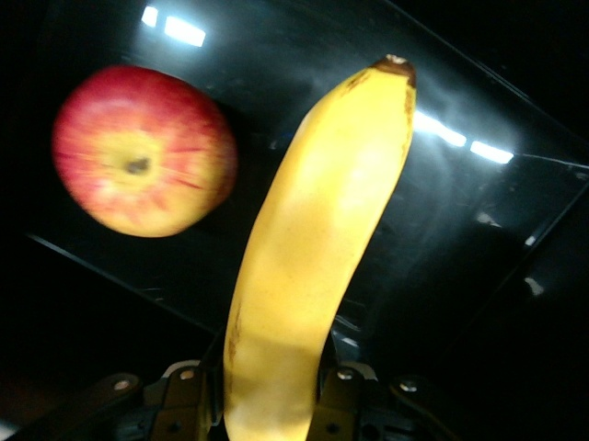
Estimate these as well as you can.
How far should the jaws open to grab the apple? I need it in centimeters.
6.9 cm
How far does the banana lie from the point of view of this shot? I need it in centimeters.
11.1 cm
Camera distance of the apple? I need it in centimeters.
13.5 cm
